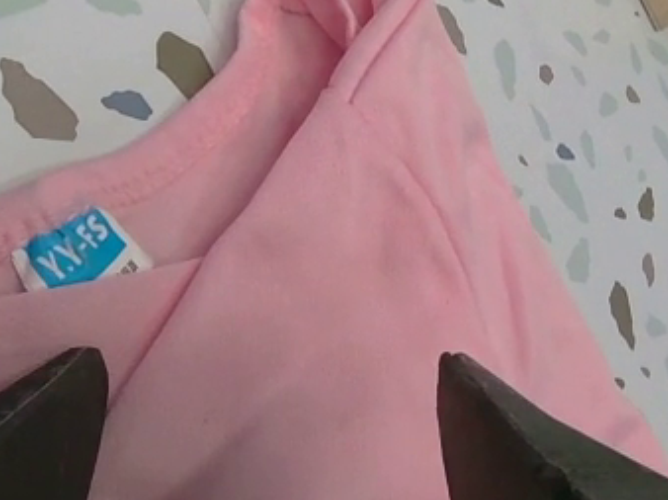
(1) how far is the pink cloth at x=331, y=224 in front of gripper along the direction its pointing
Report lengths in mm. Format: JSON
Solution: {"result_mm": 47}
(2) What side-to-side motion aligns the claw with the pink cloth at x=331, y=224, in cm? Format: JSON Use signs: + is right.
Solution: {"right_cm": 1.3}
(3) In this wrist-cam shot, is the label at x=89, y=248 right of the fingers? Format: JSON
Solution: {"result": false}
